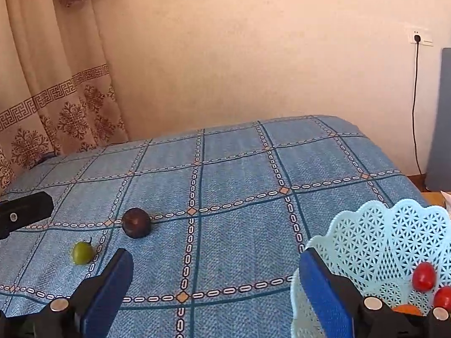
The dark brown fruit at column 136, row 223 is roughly 39 millimetres across.
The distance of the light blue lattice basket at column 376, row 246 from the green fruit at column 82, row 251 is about 334 millimetres.
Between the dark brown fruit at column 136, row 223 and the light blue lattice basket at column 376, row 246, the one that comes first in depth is the light blue lattice basket.
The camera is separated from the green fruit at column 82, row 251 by 288 millimetres.
